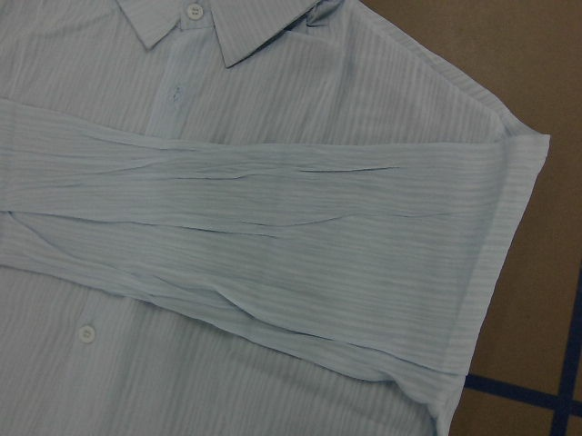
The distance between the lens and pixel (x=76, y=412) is 293 millimeters.
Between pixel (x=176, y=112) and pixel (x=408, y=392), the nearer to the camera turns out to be pixel (x=408, y=392).
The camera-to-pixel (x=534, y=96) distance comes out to 309 millimeters.
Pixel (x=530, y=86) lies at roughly 310 millimeters from the camera.
